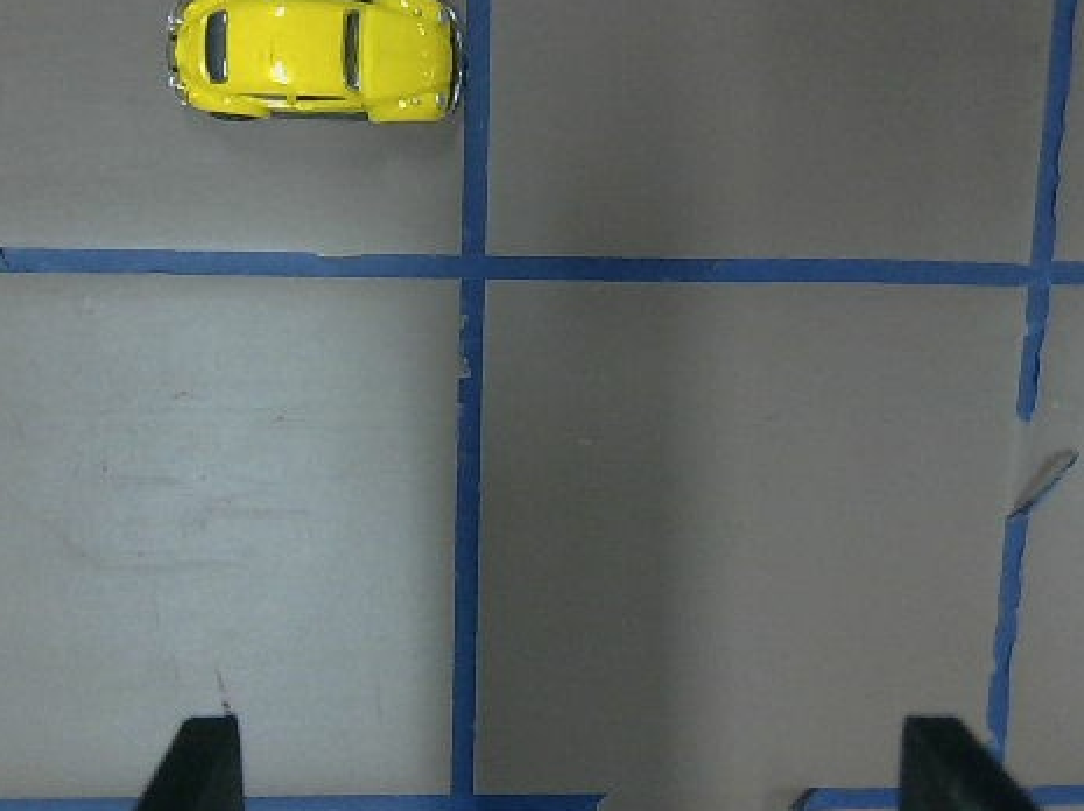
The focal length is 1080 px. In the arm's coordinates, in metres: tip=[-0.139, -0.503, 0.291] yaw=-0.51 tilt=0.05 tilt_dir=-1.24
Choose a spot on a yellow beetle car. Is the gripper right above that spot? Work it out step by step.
Yellow beetle car: pixel (252, 54)
Spot straight below the gripper: (481, 392)
Offset right in the picture ≈ -0.086 m
Offset up in the picture ≈ 0.135 m
Picture right, in the arm's axes = (cos(yaw), sin(yaw)) = (cos(-0.51), sin(-0.51)) = (0.873, -0.488)
Picture up, in the arm's axes = (-sin(yaw), cos(yaw)) = (0.488, 0.873)
Move = offset right × picture right + offset up × picture up = -0.086 × (0.873, -0.488) + 0.135 × (0.488, 0.873) = (-0.009, 0.160) m
Goal = tip + move = (-0.139, -0.503) + (-0.009, 0.160) = (-0.148, -0.343) m
Distance to move = √((-0.009)² + 0.160²) = 0.160 m
Lined up (within 0.02 m)? 0.160 ≥ 0.02, so no
